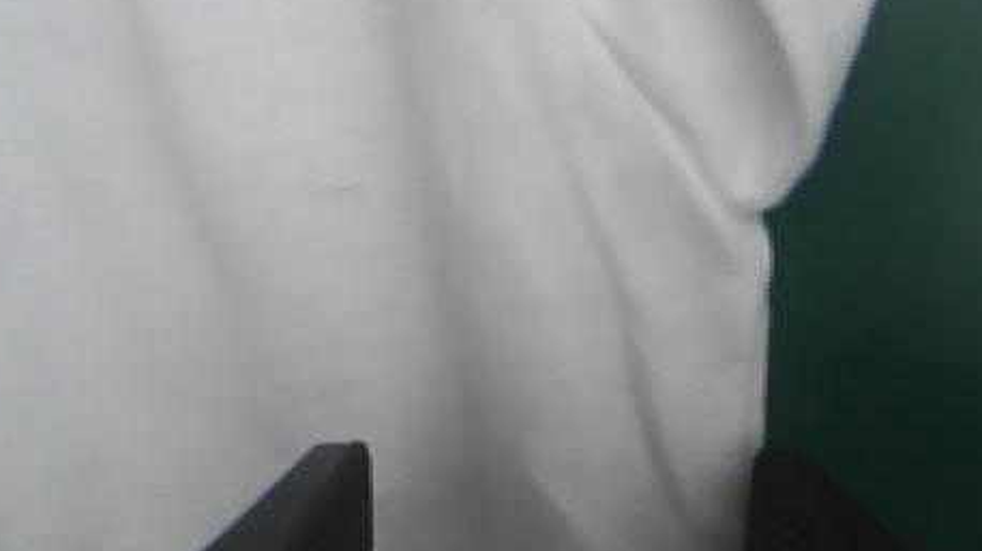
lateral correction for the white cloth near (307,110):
left 3.2cm
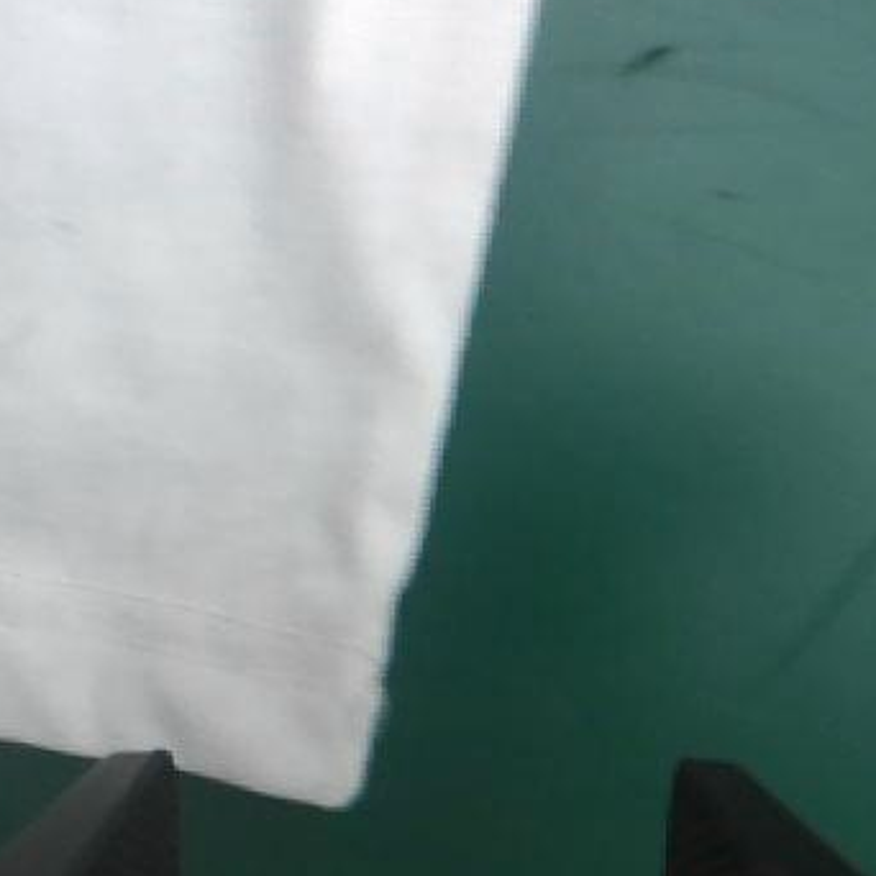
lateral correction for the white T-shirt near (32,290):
left 4.6cm
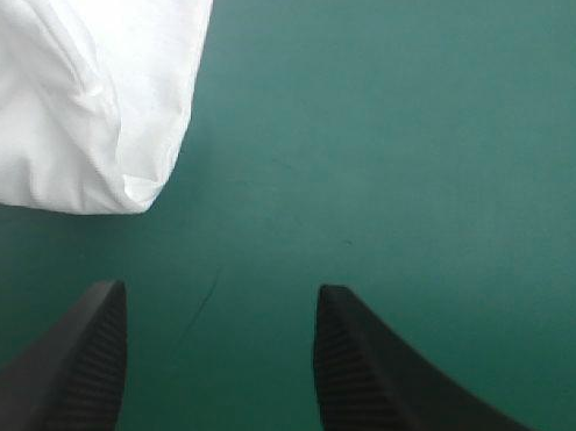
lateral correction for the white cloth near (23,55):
left 5.9cm
